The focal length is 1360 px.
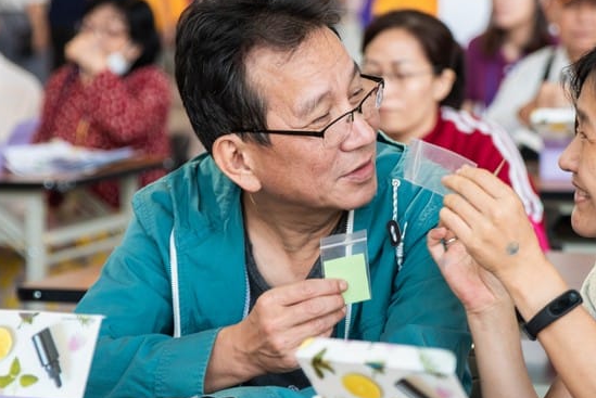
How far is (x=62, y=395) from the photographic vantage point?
1.50m

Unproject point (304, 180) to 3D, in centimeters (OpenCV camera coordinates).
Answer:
(1, -3, 202)

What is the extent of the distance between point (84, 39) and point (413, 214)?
3687 mm

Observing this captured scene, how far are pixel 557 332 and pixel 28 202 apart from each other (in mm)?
3192

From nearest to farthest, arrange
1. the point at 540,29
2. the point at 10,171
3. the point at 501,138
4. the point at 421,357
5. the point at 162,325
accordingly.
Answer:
the point at 421,357 → the point at 162,325 → the point at 501,138 → the point at 10,171 → the point at 540,29

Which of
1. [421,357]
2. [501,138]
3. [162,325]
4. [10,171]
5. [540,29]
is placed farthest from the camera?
[540,29]

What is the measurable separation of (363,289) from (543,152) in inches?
106

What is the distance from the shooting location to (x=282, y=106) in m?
2.01

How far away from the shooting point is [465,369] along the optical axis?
1897mm

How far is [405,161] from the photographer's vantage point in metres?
1.95

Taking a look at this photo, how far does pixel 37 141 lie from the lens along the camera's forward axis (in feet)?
18.2

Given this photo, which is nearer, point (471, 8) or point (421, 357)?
point (421, 357)

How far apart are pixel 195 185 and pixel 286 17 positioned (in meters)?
0.31

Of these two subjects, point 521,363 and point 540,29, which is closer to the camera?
point 521,363

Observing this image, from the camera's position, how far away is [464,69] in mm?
4322

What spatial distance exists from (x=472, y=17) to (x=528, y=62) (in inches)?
23.1

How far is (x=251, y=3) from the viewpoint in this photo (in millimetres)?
2032

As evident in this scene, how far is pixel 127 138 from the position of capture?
531 centimetres

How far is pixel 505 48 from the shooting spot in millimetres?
6143

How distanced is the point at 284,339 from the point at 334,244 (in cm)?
16

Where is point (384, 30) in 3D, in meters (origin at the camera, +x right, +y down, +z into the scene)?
(0.26, -0.51, 4.10)

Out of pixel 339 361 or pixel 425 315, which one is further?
pixel 425 315

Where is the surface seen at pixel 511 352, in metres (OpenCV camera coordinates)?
(0.29, 0.21, 1.81)
